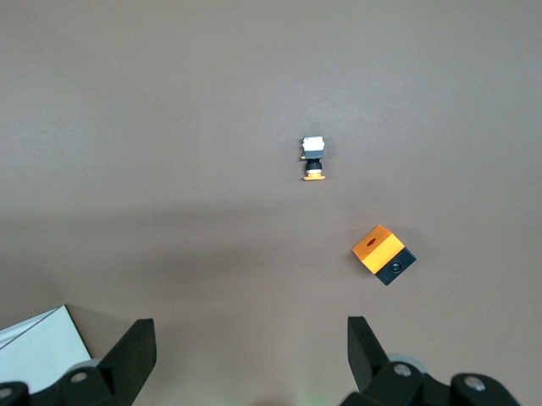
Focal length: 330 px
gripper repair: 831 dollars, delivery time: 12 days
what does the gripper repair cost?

the gripper repair costs 831 dollars.

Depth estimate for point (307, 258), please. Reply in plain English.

Roughly 0.642 m from the viewpoint.

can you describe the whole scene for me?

a plain greyish surface holds a small toy-like figure in white, blue, black and yellow, and an orange and dark block sitting at an angle. two black gripper fingers reach in from the bottom edge, and a white angular object pokes in at the lower left.

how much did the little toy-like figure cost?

there's no way to tell its price from the photo.

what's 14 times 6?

14 times 6 is 84.

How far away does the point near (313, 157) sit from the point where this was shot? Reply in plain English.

About 0.585 m from the camera.

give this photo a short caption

two small objects on a plain grey surface

